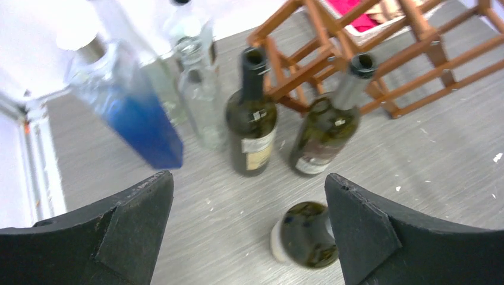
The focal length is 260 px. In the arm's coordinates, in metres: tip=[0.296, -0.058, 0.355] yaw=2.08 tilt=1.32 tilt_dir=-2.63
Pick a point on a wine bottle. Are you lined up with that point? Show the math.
Wine bottle: pixel (303, 243)
Where the gripper would land if lowered vertically: (249, 237)
Gap right in the picture ≈ 0.057 m
Gap up in the picture ≈ -0.027 m
Picture right, in the arm's axes = (cos(yaw), sin(yaw)) = (cos(2.08), sin(2.08)) = (-0.487, 0.873)
Picture up, in the arm's axes = (-sin(yaw), cos(yaw)) = (-0.873, -0.487)
Move = gap right * picture right + gap up * picture up = 0.057 * (-0.487, 0.873) + (-0.027) * (-0.873, -0.487) = (-0.004, 0.063) m
Target = tip + move = (0.296, -0.058) + (-0.004, 0.063) = (0.292, 0.005) m
Length of the move = sqrt((-0.004)^2 + 0.063^2) = 0.063 m
Lined up (within 0.02 m)? 0.063 >= 0.02, so no
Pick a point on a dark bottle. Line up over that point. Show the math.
Dark bottle: pixel (251, 108)
Where the gripper would land if lowered vertically: (249, 237)
Gap right in the picture ≈ 0.001 m
Gap up in the picture ≈ 0.128 m
Picture right, in the arm's axes = (cos(yaw), sin(yaw)) = (cos(2.08), sin(2.08)) = (-0.487, 0.873)
Picture up, in the arm's axes = (-sin(yaw), cos(yaw)) = (-0.873, -0.487)
Move = gap right * picture right + gap up * picture up = 0.001 * (-0.487, 0.873) + 0.128 * (-0.873, -0.487) = (-0.112, -0.061) m
Target = tip + move = (0.296, -0.058) + (-0.112, -0.061) = (0.184, -0.119) m
Length of the move = sqrt((-0.112)^2 + (-0.061)^2) = 0.128 m
Already lined up (within 0.02 m)? 0.128 >= 0.02, so no
